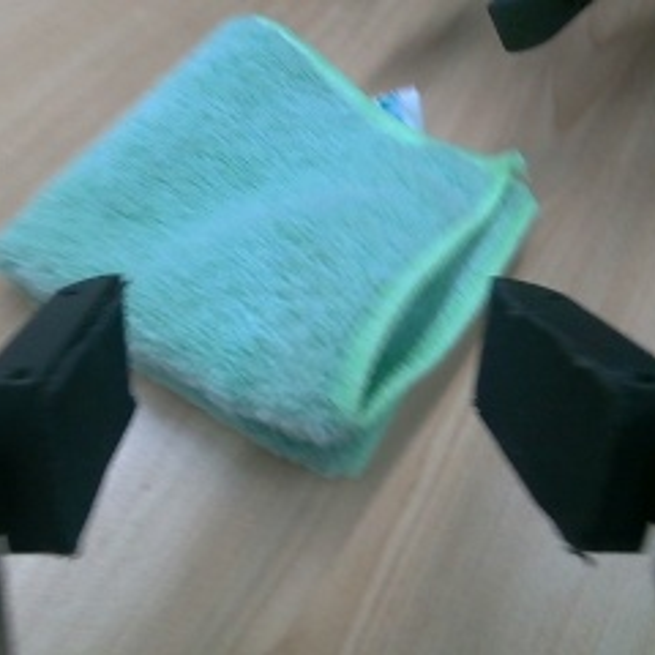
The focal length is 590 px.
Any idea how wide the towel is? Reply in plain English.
The towel measures 12.9 cm across.
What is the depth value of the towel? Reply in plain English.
The distance between the lens and the towel is 18.8 cm.
